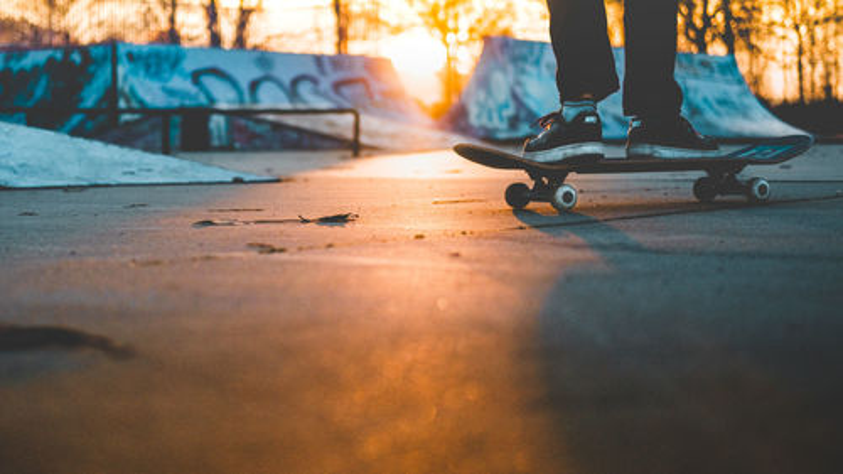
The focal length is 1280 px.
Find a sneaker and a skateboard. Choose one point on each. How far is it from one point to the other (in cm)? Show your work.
Sneaker: pixel (668, 140), depth: about 252.1 cm
Skateboard: pixel (619, 166), depth: about 246.9 cm
Offset in the image plane: about 11.7 cm
Depth offset = 252.1 - 246.9 = 5.2 cm
Straight-line distance = sqrt(offset in the image plane^2 + depth offset^2) = sqrt(11.7^2 + 5.2^2) = 12.8 cm
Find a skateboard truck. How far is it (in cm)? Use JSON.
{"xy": [730, 188], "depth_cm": 260.6}
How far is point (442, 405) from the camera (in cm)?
133.6
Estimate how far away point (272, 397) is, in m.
1.329
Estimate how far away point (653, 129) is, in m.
2.521
